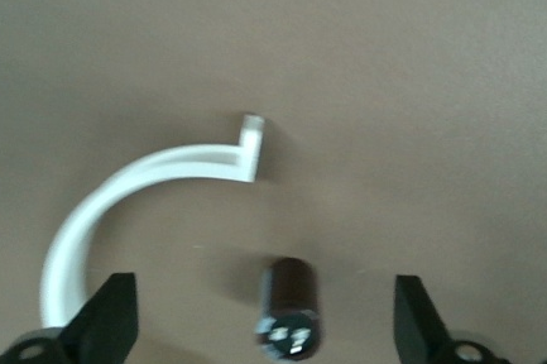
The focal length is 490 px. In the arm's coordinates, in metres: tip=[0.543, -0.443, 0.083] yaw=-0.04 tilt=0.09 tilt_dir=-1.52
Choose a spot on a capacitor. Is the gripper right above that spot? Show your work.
Capacitor: pixel (292, 307)
Going straight down, the gripper lands at: (274, 214)
Offset right in the picture: about 0.009 m
Offset up in the picture: about -0.029 m
Picture right, in the arm's axes = (cos(yaw), sin(yaw)) = (cos(-0.04), sin(-0.04)) = (0.999, -0.040)
Picture up, in the arm's axes = (-sin(yaw), cos(yaw)) = (0.040, 0.999)
Move = offset right * picture right + offset up * picture up = 0.009 * (0.999, -0.040) + (-0.029) * (0.040, 0.999) = (0.008, -0.029) m
Goal = tip + move = (0.543, -0.443) + (0.008, -0.029) = (0.551, -0.472) m
Length of the move = sqrt(0.008^2 + (-0.029)^2) = 0.030 m
Lined up (within 0.02 m)? 0.030 >= 0.02, so no
